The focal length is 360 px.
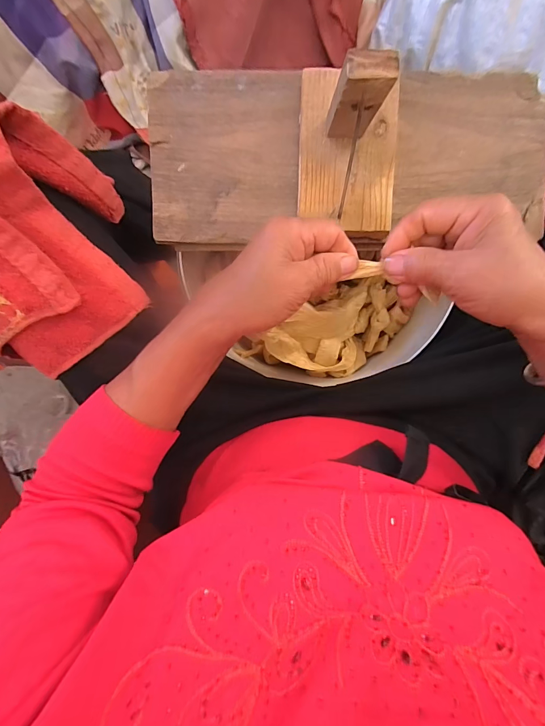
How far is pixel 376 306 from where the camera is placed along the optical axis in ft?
1.456

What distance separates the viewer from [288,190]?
0.354 m

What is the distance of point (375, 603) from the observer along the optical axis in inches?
7.52

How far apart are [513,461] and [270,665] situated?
1.115ft

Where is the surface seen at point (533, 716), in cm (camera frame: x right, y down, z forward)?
(11.2, 15.2, 14.7)

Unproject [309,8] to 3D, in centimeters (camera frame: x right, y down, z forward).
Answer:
(5.8, -54.5, 56.3)

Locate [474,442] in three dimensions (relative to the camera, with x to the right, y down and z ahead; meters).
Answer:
(0.212, 0.084, 0.368)

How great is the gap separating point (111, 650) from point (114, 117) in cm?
63.2

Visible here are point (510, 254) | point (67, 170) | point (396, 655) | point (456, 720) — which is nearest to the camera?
point (456, 720)

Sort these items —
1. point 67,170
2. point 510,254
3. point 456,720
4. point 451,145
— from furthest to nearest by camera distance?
1. point 451,145
2. point 67,170
3. point 510,254
4. point 456,720

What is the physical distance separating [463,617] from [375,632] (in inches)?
2.04

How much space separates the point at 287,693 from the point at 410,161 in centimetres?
41.7

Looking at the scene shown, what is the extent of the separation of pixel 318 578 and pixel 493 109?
441 mm

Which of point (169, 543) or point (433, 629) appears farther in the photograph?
point (169, 543)

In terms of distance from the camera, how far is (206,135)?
1.156 feet

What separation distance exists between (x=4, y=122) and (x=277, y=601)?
35.6 centimetres

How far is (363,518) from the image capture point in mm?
231

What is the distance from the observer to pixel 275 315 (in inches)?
9.70

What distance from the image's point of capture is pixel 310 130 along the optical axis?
13.15 inches

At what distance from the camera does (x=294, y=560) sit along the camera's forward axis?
20.9 centimetres

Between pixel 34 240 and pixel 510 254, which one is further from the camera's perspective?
pixel 34 240

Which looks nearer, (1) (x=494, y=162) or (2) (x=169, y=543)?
(2) (x=169, y=543)

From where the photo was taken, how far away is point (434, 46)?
19.39 inches
